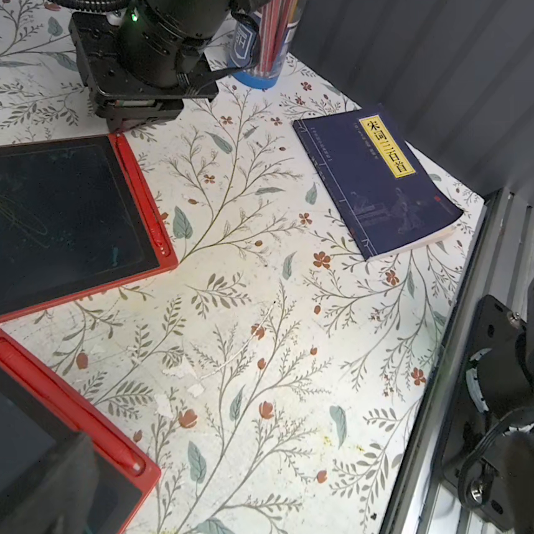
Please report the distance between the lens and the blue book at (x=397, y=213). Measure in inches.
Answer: around 18.2 inches
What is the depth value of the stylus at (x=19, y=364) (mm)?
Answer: around 264 millimeters
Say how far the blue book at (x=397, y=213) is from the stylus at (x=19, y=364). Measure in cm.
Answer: around 35.9 centimeters
